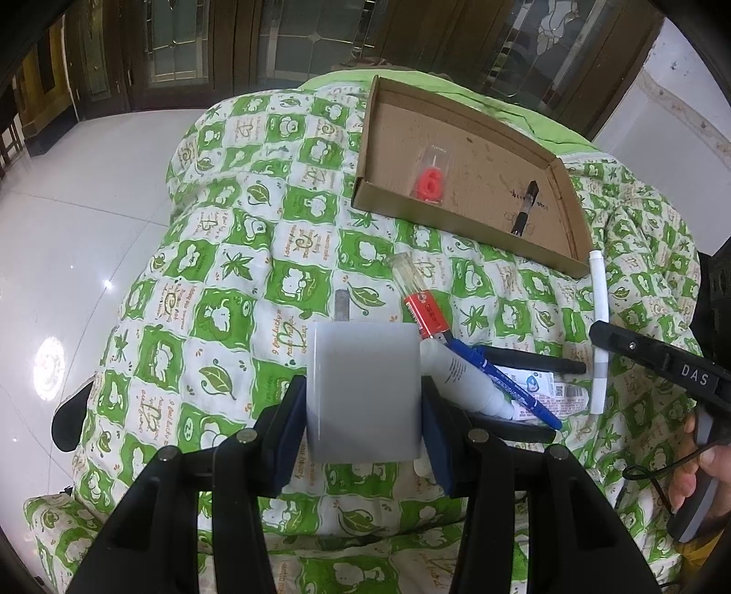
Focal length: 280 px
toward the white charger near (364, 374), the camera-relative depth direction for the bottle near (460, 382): closer
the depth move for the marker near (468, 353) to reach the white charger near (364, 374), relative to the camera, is closer
